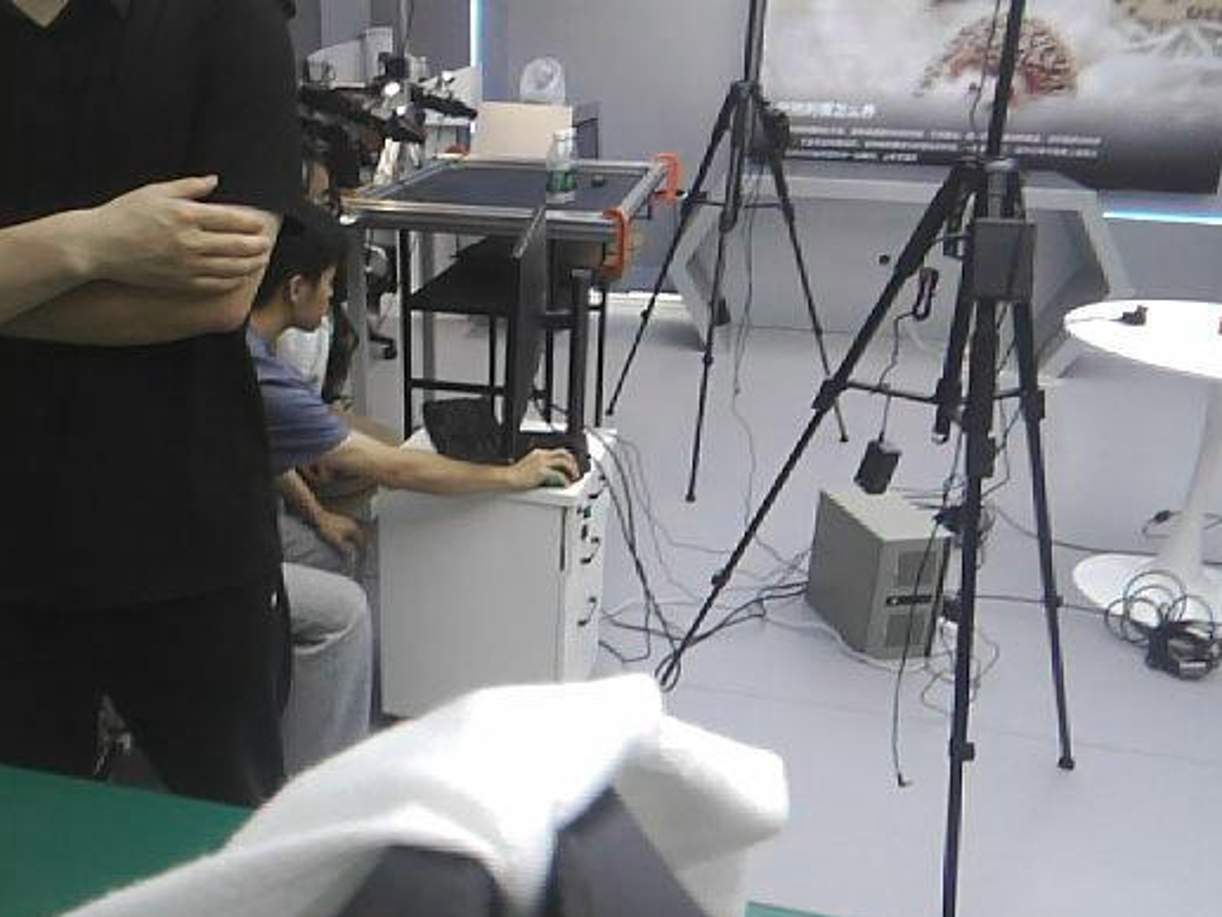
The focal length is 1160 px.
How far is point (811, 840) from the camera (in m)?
2.135
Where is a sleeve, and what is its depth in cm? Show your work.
Pixel: (249, 112)
Opposite edges: (202, 106), (294, 106)
Apparent size = 294 - 202 = 92 px
Actual size ≈ 9.4 cm
Distance from the camera = focal length * actual size / apparent size = 1160 * 9.4 / 92 = 118.5 cm
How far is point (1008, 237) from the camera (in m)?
1.662
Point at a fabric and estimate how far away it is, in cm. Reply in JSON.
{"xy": [17, 679], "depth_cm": 127.3}
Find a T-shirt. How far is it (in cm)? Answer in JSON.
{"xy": [306, 426], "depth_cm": 198.2}
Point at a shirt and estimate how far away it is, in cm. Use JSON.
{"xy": [74, 473], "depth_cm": 114.1}
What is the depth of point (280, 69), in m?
1.162
